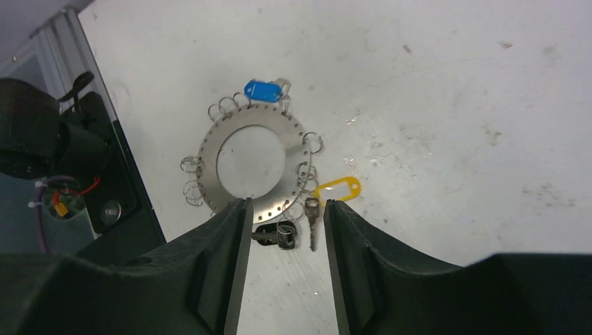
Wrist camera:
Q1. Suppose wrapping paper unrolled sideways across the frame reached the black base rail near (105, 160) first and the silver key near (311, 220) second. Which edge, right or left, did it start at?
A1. Left

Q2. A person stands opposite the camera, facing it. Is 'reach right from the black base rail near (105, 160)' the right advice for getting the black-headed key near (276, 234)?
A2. No

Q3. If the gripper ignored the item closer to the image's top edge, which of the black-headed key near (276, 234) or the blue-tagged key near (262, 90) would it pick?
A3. The black-headed key

